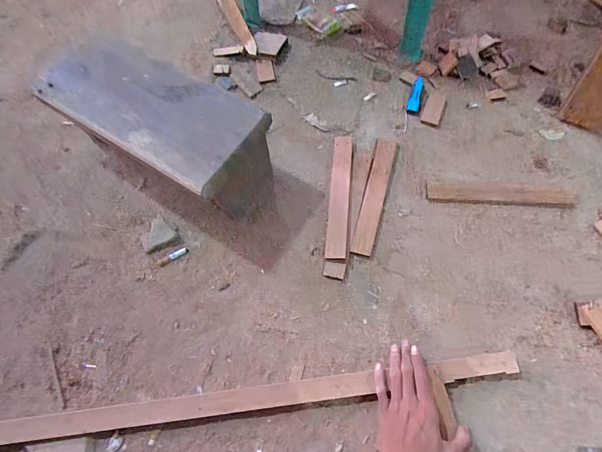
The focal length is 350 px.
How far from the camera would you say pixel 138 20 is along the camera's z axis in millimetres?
864

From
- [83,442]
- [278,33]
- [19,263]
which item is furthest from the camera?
[278,33]

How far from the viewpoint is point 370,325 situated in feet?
1.819

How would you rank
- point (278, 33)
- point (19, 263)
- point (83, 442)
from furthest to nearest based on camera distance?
point (278, 33) > point (19, 263) > point (83, 442)

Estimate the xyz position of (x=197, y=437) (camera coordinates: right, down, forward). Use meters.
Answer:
(-0.147, 0.299, 0.492)

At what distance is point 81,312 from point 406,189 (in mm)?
604

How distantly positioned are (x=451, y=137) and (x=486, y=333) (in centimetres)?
37.5

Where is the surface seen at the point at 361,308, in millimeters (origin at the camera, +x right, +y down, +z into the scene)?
(98, 135, 565)

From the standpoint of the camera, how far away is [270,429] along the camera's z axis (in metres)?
0.494

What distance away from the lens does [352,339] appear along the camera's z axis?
545 mm

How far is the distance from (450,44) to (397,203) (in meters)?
0.413

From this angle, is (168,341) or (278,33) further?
(278,33)

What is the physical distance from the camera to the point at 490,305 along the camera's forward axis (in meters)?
0.562

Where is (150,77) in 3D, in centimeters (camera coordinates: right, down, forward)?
(-24.8, -24.4, 57.0)

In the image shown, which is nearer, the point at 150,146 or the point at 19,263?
the point at 150,146

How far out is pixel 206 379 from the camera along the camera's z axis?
530 mm

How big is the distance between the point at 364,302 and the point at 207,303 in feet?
0.851

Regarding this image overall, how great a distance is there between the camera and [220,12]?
0.859 m

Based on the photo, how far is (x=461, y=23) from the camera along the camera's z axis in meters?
0.831

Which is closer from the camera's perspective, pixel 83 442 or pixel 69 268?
pixel 83 442

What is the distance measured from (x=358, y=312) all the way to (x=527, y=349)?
263 mm

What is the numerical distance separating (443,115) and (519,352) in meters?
0.459

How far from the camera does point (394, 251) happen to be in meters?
0.596
